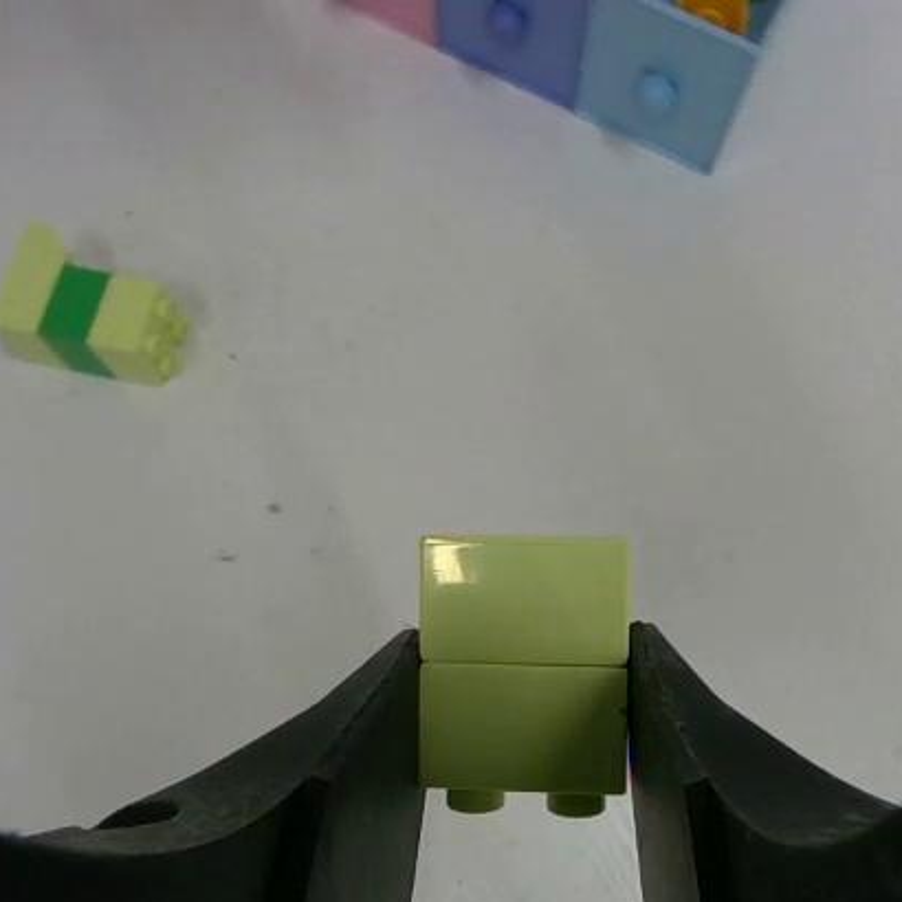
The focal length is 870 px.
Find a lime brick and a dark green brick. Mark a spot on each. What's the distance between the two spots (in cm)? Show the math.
Lime brick: pixel (504, 599), depth ≈ 13.1 cm
Dark green brick: pixel (69, 313), depth ≈ 33.1 cm
Gap across the image ≈ 20.3 cm
Depth gap = 33.1 - 13.1 = 20.0 cm
Total distance = √(gap across the image² + depth gap²) = √(20.3² + 20.0²) = 28.5 cm
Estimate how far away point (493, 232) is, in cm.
39.6
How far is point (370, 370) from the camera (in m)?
0.371
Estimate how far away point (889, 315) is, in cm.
40.8
